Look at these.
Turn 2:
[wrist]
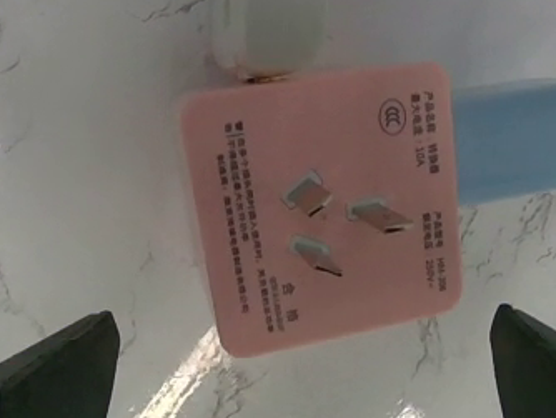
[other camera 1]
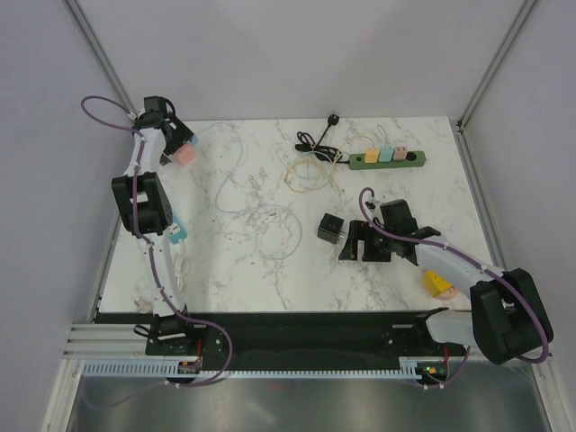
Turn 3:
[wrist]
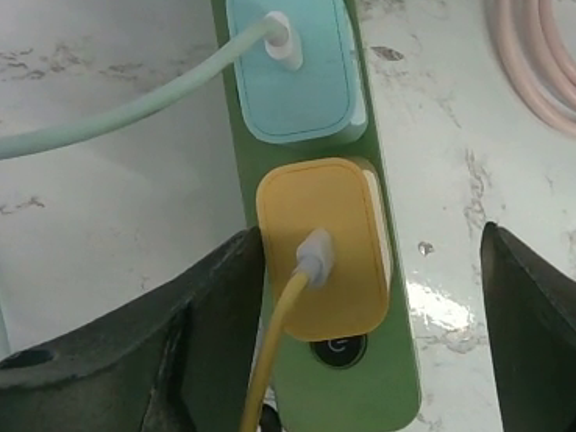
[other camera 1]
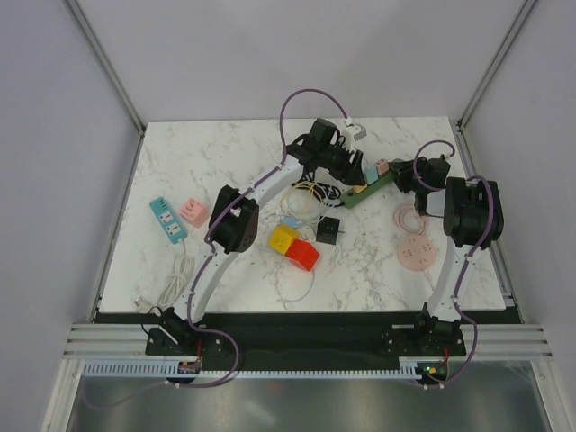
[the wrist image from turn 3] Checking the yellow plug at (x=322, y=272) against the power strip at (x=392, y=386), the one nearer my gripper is the yellow plug.
